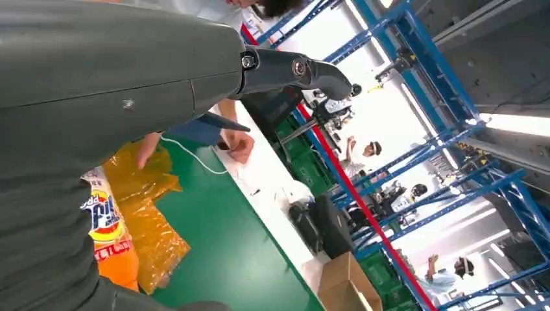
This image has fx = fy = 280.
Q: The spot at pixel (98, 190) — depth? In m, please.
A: 0.322
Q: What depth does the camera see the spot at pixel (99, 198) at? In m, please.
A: 0.318
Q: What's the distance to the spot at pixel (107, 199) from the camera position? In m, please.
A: 0.325
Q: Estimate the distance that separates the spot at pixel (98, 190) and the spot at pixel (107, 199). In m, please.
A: 0.015
